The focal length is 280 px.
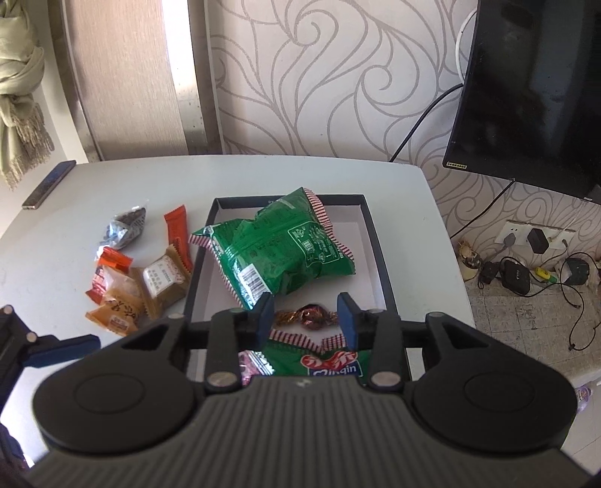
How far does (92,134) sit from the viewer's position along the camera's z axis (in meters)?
0.484

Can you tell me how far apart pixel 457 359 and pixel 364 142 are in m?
0.505

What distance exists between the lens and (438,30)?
0.333 meters

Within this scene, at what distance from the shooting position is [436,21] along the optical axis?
322mm

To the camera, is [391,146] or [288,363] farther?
[391,146]

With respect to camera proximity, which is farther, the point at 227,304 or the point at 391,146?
the point at 391,146

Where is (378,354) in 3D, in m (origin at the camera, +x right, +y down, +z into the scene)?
(0.019, 0.032, 0.065)

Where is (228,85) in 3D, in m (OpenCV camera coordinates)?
(-0.141, -0.272, 0.454)

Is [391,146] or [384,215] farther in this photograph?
[391,146]

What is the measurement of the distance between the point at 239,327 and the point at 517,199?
2.361ft

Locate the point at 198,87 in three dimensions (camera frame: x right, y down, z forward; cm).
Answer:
(-18.0, -24.4, 40.3)

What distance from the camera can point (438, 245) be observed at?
301 mm

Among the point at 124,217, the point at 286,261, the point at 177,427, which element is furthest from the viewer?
the point at 124,217

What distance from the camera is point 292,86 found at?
44.9 cm

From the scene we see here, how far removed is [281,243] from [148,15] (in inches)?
18.11

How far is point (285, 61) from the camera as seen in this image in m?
0.416

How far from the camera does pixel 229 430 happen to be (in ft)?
0.134

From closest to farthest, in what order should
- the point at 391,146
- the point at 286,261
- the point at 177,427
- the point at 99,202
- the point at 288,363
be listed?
1. the point at 177,427
2. the point at 288,363
3. the point at 286,261
4. the point at 99,202
5. the point at 391,146

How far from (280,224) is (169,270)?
11.3 centimetres

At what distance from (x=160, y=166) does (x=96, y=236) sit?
165 millimetres

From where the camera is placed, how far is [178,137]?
0.485 meters

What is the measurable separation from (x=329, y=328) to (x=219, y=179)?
26.8 centimetres

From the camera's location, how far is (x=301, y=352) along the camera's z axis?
15.6 cm
